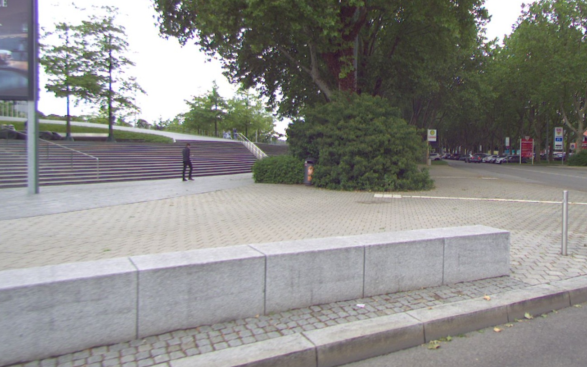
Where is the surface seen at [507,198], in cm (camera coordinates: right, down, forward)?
(672, 48, 1348)

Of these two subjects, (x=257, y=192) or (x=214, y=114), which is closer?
(x=257, y=192)

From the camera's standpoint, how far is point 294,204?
1164 centimetres

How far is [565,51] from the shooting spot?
44.6m

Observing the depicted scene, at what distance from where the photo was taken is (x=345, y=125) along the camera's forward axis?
1693 centimetres

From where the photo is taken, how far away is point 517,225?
833cm

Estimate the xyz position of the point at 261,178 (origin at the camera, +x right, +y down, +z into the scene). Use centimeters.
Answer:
(-128, -23, 1881)

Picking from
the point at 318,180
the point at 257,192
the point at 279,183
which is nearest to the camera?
the point at 257,192

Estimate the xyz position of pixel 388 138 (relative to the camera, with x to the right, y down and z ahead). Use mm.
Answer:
(3555, -1625, 16428)

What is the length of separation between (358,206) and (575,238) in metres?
5.19

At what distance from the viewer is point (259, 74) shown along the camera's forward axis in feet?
104

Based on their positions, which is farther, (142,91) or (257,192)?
(142,91)

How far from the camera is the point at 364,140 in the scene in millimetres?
16585

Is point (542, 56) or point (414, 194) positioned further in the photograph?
point (542, 56)

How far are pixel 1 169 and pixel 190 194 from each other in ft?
41.4

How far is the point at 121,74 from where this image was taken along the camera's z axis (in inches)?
1539

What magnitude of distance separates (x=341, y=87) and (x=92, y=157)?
15.1m

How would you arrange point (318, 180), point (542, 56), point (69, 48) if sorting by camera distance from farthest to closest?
point (542, 56) → point (69, 48) → point (318, 180)

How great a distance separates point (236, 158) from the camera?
36.5 metres

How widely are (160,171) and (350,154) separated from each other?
44.0 ft

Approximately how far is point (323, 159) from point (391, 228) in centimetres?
903

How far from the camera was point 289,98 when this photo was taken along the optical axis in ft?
131

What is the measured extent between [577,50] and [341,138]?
50891 millimetres
